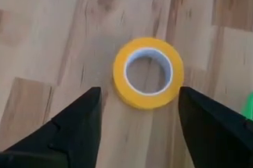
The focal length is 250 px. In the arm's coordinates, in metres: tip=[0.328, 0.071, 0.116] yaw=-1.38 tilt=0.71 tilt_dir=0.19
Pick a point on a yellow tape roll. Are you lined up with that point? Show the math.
Yellow tape roll: at (148, 72)
Where the gripper would land if lowered straight down: (131, 122)
Error right in the picture ≈ 0.016 m
Error up in the picture ≈ 0.047 m
Picture right, in the arm's axes = (cos(yaw), sin(yaw)) = (cos(-1.38), sin(-1.38)) = (0.190, -0.982)
Picture up, in the arm's axes = (-sin(yaw), cos(yaw)) = (0.982, 0.190)
Move = error right × picture right + error up × picture up = 0.016 × (0.190, -0.982) + 0.047 × (0.982, 0.190) = (0.049, -0.007) m
Target = tip + move = (0.328, 0.071) + (0.049, -0.007) = (0.377, 0.064) m
Length of the move = √(0.049² + (-0.007)²) = 0.049 m
Lined up (within 0.02 m)? 0.049 ≥ 0.02, so no
